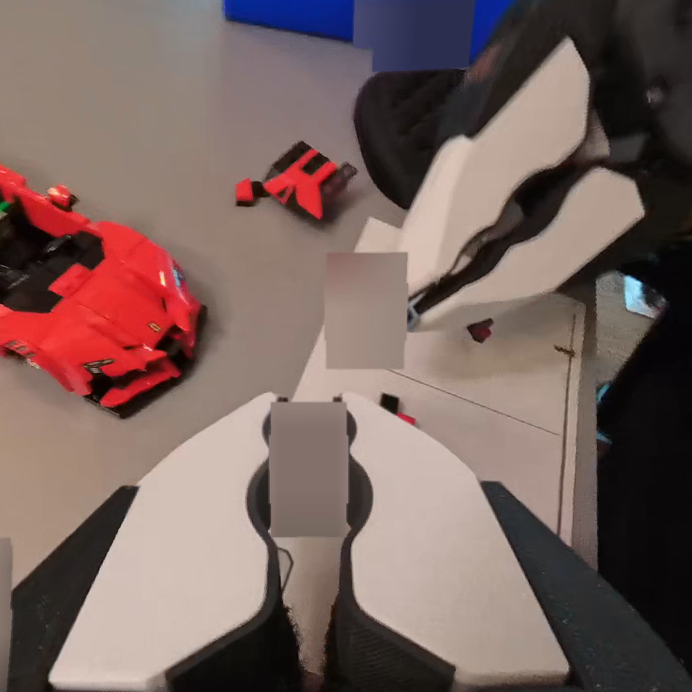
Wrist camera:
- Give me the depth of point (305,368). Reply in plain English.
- The depth is 22.6 centimetres.
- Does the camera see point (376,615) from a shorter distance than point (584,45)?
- yes
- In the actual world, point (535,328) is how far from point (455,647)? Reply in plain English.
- 23.3 centimetres or so.
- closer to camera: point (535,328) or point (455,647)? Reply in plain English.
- Point (455,647), I think.
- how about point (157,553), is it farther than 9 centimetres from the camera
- no
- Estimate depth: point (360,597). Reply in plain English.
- Looks like 6.8 centimetres.
